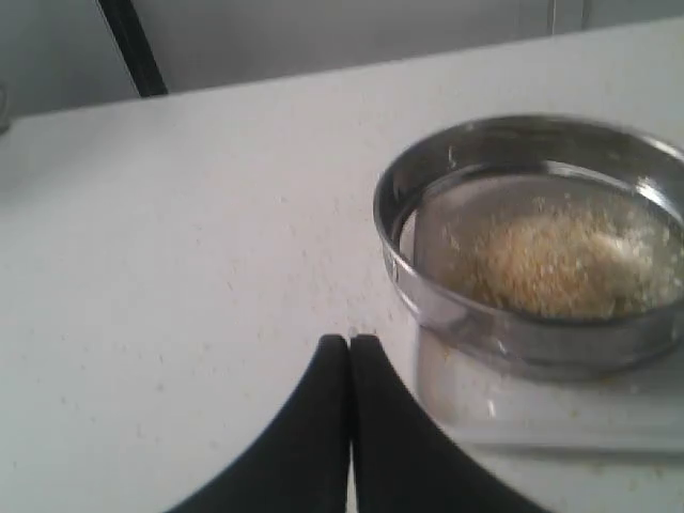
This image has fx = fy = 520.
Operator: Which side of the photo is the white tray near x=534, y=410 on, left or right?
Robot: right
Operator: Would tapping the sieve near x=540, y=241 from the right move it closer to the middle of the image?
Robot: yes
Operator: Sorting detections by x ascending, would the sieve near x=540, y=241 come before or after an object sitting exactly at the image centre?
Robot: after
